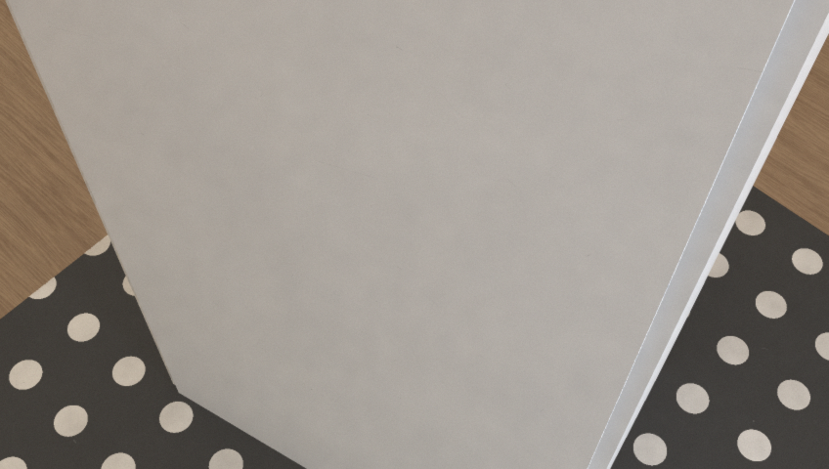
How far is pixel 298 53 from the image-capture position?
1.171 feet

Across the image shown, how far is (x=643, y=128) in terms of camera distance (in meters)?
0.293

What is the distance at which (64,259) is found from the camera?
1.812m

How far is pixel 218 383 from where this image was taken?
713 millimetres

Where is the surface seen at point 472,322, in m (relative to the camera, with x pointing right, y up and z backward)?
(0.024, -0.037, -0.441)

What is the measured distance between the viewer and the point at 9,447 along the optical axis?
0.764 m

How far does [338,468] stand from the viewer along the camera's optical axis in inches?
28.12

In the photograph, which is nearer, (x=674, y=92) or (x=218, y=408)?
(x=674, y=92)

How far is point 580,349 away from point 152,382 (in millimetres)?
469

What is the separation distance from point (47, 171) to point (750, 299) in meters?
1.428

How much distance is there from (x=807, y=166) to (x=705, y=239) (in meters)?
1.739

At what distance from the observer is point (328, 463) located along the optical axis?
28.26 inches

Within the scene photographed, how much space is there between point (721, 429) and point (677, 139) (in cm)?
54.1

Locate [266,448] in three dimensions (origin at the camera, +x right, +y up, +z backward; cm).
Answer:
(-10.7, -15.6, -76.6)

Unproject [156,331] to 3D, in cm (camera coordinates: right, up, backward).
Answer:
(-17.0, -6.4, -69.8)

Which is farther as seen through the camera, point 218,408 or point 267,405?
point 218,408

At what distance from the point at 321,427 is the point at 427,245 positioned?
0.287 metres

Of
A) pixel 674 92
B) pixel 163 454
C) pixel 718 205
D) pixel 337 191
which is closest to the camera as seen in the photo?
pixel 674 92

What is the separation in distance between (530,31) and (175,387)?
571mm

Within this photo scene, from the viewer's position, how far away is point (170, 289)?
61.7 cm

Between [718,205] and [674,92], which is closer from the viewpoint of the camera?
[674,92]

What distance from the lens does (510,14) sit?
0.287 metres

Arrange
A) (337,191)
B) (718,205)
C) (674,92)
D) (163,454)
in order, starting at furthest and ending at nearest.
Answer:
(163,454), (337,191), (718,205), (674,92)
